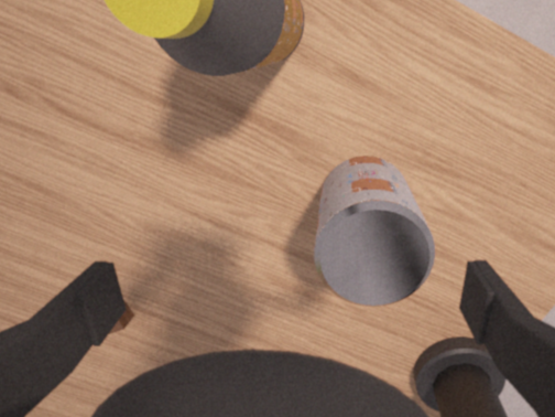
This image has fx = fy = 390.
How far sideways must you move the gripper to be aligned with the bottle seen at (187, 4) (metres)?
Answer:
0.029 meters left
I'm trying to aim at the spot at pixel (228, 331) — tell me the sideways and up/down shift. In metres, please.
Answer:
0.088 meters left and 0.201 meters down
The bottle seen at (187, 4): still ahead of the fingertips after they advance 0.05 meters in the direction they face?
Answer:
no
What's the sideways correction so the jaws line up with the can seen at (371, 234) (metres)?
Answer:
0.038 meters right
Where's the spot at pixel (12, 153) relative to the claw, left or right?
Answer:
left
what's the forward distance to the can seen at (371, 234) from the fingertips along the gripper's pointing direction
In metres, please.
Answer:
0.101 meters
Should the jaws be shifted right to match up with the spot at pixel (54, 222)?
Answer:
no
